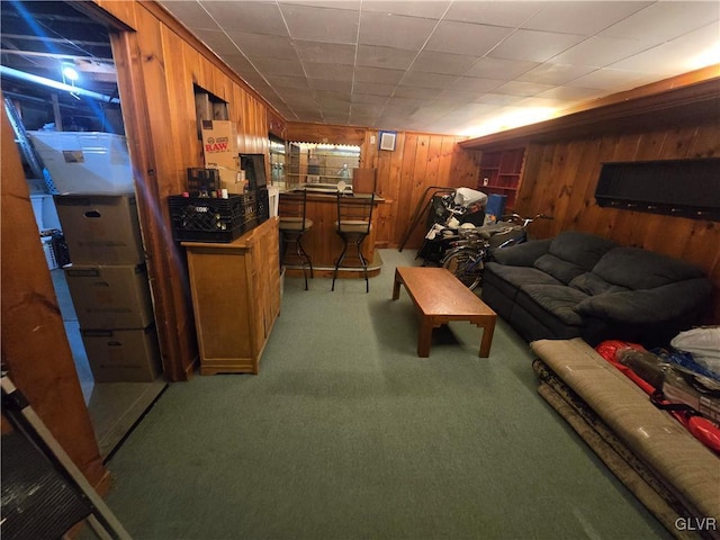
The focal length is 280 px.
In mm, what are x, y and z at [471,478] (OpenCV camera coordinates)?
(545, 1015, 1378)

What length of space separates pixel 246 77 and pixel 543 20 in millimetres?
2478

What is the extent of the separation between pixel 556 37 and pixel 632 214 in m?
1.97

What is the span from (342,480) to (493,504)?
2.25 ft

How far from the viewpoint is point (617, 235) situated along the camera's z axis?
9.51 feet

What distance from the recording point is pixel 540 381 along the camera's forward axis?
2020mm

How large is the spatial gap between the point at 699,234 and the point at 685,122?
3.02 ft

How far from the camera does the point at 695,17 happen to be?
1.46 metres

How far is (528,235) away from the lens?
13.1 ft

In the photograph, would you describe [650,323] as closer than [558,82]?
Yes

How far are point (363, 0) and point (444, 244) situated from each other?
3444mm

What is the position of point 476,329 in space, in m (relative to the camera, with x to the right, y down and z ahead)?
(1.14, 0.58, 2.79)

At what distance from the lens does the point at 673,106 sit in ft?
6.45

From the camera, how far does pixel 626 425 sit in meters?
1.40

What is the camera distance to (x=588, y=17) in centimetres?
150

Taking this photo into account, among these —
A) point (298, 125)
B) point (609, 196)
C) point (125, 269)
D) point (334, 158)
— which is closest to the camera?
point (125, 269)

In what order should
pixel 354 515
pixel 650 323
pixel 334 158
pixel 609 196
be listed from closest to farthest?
pixel 354 515 → pixel 650 323 → pixel 609 196 → pixel 334 158

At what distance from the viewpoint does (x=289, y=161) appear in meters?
5.93

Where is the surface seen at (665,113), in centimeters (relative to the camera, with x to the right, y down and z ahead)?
(229, -118, 212)

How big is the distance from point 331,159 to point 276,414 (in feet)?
19.2

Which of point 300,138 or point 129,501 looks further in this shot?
point 300,138

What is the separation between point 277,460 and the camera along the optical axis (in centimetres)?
141

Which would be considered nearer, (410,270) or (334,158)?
(410,270)
